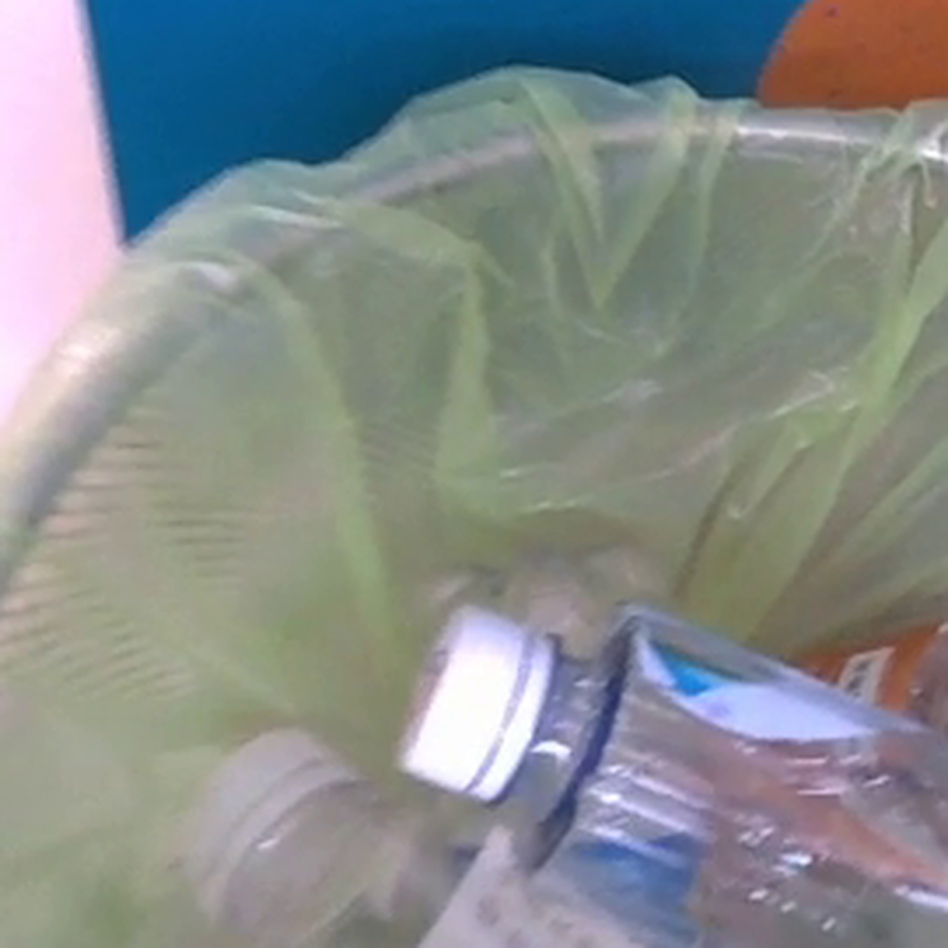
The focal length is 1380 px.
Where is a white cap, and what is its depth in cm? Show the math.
Location: (484, 680)
Opposite edges: (451, 791), (504, 621)
Apparent size = √((504 − 451)² + (791 − 621)²) = 178 px
Physical size ≈ 3.1 cm
Distance = focal length × physical size / apparent size = 1380 × 3.1 / 178 = 24.0 cm
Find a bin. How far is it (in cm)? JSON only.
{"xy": [820, 372], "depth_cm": 28.3}
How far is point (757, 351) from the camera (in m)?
0.28
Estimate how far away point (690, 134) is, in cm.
24.8
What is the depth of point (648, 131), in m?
0.25
